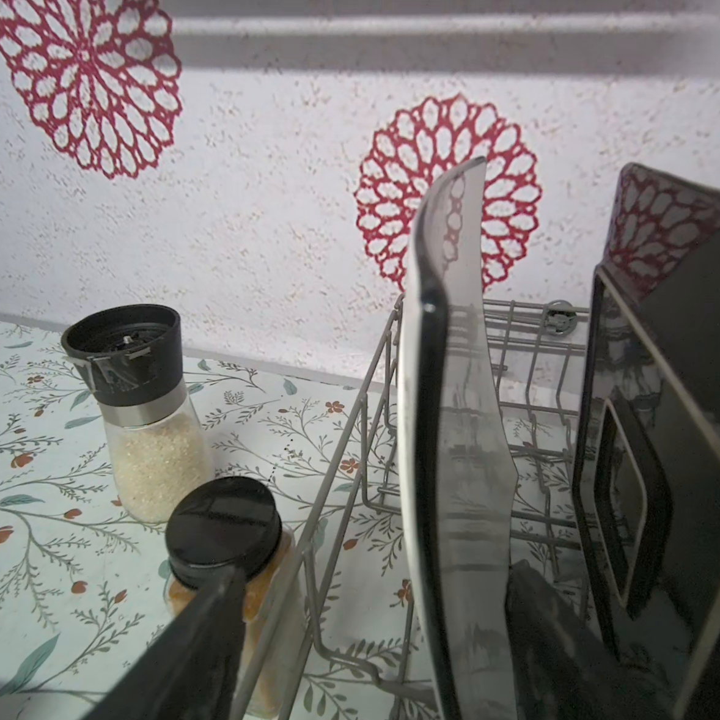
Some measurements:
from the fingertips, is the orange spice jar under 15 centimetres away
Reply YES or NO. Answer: YES.
